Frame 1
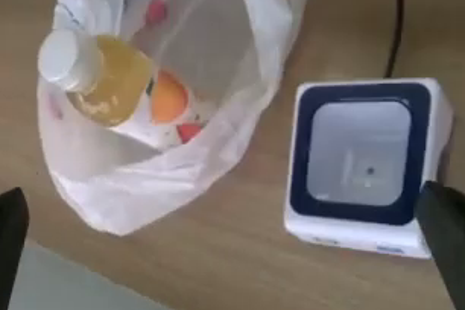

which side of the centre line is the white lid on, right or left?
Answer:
left
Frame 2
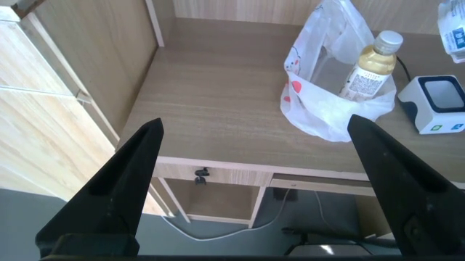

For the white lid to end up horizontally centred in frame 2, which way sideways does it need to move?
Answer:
left
